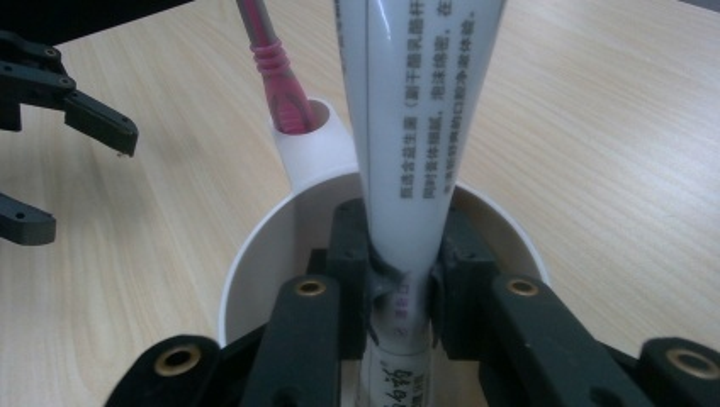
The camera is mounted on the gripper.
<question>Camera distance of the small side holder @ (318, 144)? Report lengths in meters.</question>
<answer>Around 0.116 m.</answer>
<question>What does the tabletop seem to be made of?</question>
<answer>It seems to be made of light-coloured wood or a wood-look laminate.</answer>
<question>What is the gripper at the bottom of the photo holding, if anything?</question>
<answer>It is holding a white tube printed with Chinese characters, which looks like toothpaste.</answer>
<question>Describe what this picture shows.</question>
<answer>A black gripper holds a white tube with Chinese writing over a white cup on a wood-grain table, with a pink-handled item standing in a small holder on the cup's side and another black gripper at the left.</answer>
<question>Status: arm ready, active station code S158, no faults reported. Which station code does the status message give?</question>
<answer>S158</answer>
